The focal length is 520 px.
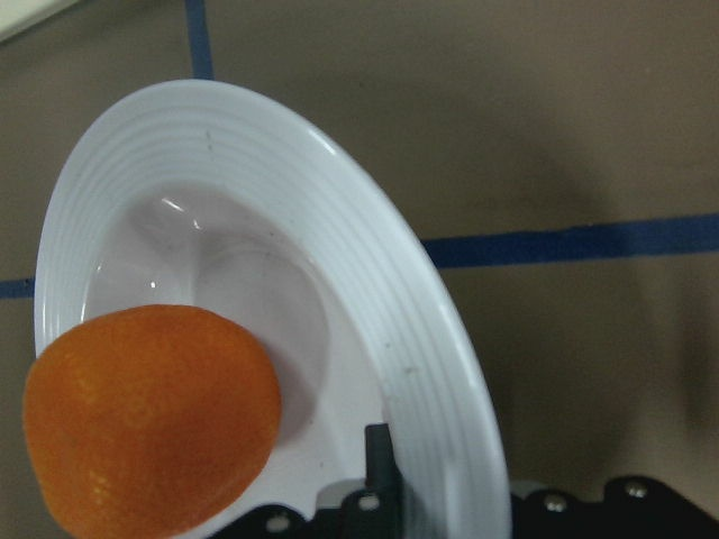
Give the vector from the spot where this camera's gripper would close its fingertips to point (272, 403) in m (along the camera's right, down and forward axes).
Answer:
(-0.041, -0.014, 0.009)

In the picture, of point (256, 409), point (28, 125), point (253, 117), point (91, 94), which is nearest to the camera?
point (253, 117)

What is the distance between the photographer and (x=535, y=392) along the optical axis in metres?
0.16

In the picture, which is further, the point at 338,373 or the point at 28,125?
the point at 28,125

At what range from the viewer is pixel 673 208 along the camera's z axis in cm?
13.9

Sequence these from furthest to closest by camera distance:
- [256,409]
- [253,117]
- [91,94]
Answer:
[91,94] → [256,409] → [253,117]

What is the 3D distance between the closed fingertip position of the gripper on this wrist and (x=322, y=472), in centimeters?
3.3

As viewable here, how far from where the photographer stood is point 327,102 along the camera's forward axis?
181 mm

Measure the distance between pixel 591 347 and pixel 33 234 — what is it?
0.27 meters

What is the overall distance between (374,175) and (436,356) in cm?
8.0

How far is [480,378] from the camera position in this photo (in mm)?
115

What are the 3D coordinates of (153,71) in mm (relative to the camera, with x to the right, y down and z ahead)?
(-86, -82, 216)

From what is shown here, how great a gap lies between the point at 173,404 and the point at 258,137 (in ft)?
0.25

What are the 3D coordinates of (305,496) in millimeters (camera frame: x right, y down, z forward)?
(-20, 80, 184)

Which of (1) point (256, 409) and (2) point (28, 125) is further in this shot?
(2) point (28, 125)

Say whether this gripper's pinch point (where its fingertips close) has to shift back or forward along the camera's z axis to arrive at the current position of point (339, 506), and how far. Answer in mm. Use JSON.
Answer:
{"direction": "back", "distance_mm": 49}

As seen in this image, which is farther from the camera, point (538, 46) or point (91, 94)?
point (91, 94)

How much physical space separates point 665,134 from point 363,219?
0.276 ft

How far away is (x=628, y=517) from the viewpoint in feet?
0.34

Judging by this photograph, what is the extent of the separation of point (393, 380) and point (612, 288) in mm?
73

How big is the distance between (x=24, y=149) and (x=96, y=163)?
119 millimetres

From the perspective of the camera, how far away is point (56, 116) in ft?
0.81

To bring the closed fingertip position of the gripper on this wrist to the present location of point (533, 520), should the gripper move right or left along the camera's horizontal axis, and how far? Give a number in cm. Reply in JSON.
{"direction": "right", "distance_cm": 2.3}

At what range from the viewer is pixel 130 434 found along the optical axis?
13.2cm

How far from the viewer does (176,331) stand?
156 mm

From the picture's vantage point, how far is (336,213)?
13.0 cm

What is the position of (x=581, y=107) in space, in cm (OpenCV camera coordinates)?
(6.1, -4.5, 14.6)
